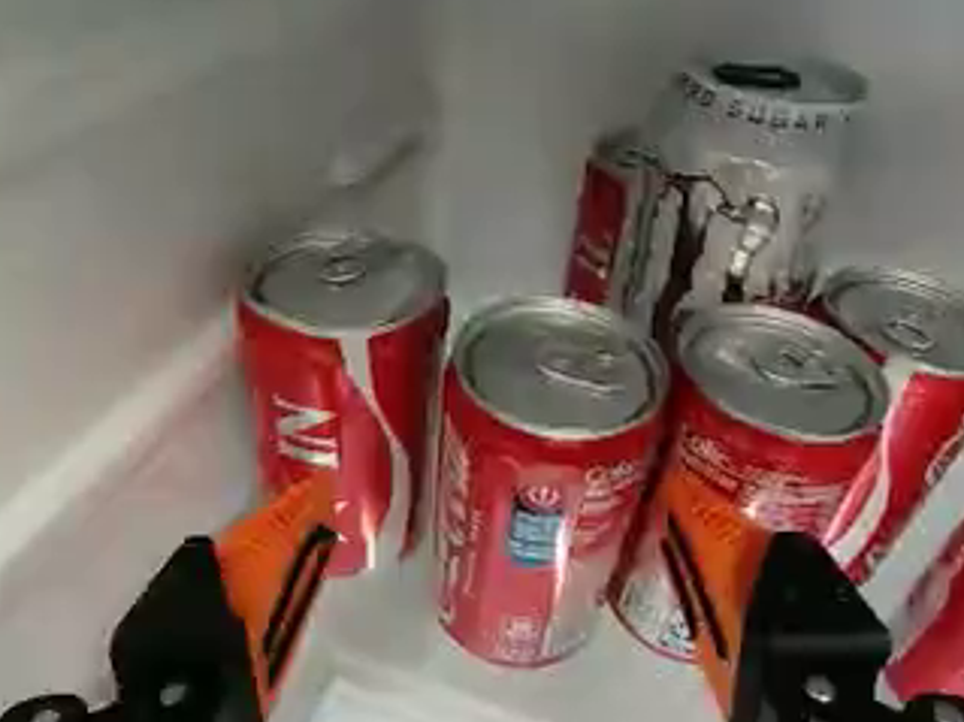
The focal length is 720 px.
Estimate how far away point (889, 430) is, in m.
0.20
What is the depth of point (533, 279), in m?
0.36
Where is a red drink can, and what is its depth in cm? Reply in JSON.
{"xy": [554, 391], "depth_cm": 17.1}
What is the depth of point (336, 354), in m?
0.18
